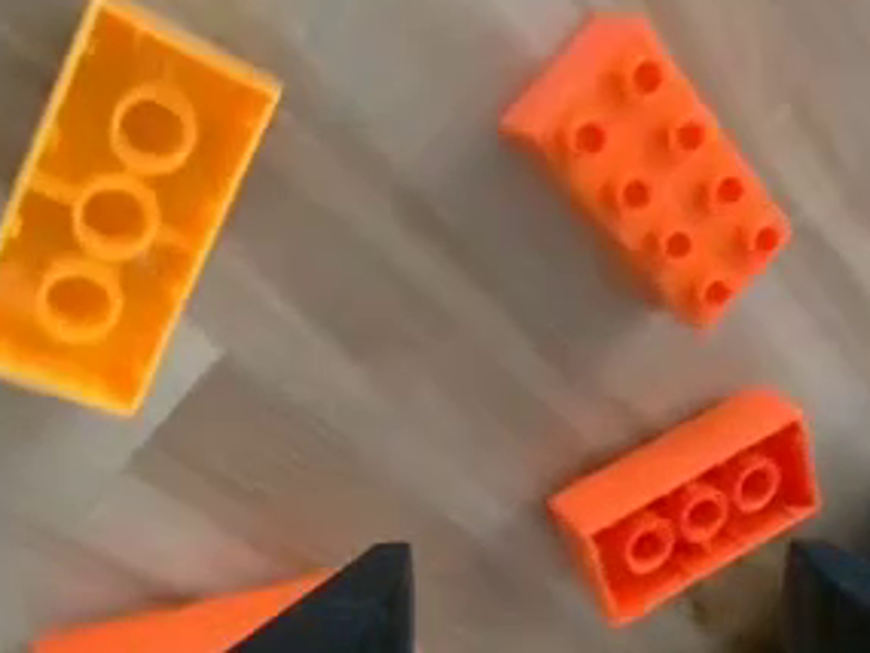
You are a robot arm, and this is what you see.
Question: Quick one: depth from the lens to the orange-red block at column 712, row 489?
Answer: The z-distance from the camera to the orange-red block at column 712, row 489 is 25 cm.

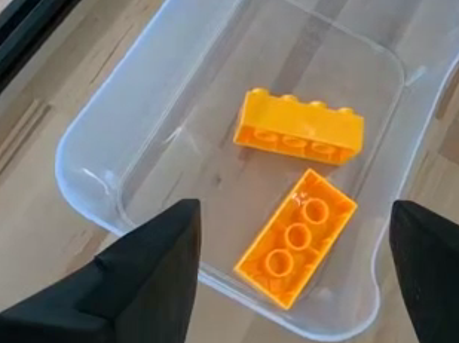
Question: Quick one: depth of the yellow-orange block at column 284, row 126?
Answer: The z-distance from the camera to the yellow-orange block at column 284, row 126 is 25 cm.

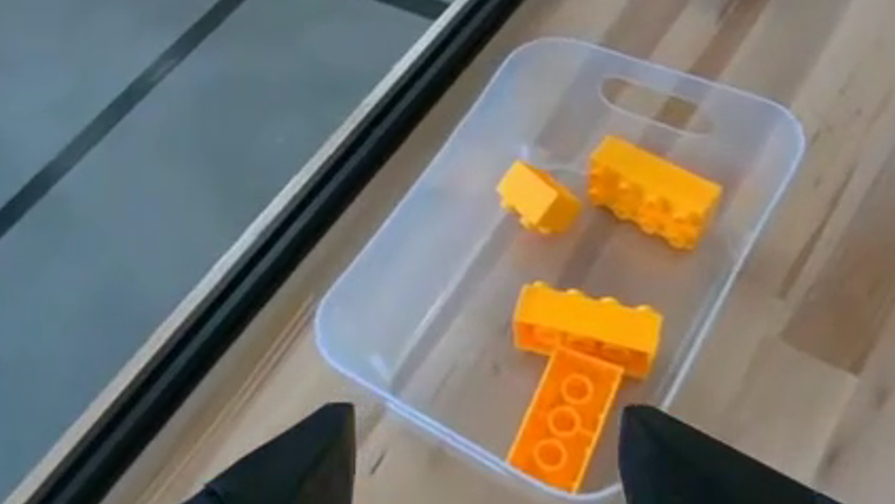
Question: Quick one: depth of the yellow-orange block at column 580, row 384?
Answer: The z-distance from the camera to the yellow-orange block at column 580, row 384 is 31 cm.

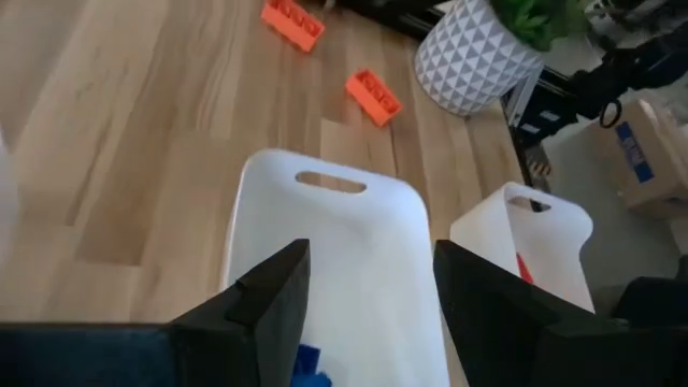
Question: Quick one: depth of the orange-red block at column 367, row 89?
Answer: The z-distance from the camera to the orange-red block at column 367, row 89 is 39 cm.

